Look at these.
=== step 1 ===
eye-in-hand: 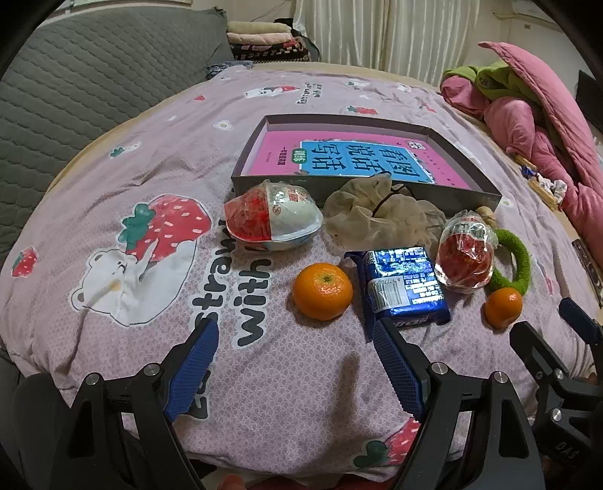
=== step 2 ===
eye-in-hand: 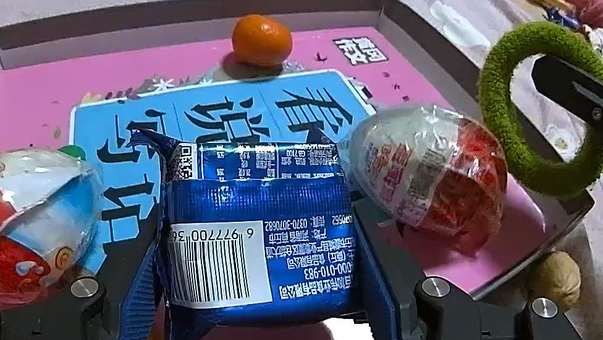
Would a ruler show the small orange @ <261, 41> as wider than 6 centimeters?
no
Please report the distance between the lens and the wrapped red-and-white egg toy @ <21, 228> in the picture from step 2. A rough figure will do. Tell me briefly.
Looks like 10 centimeters.
